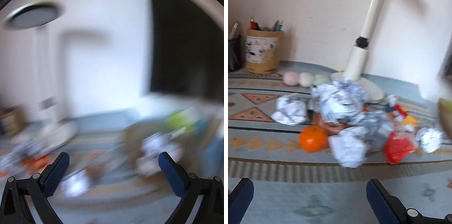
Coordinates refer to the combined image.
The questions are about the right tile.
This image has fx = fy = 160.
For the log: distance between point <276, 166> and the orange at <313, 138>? 6.0 centimetres
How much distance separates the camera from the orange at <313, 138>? 20.2 centimetres
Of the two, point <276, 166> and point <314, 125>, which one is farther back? Point <314, 125>
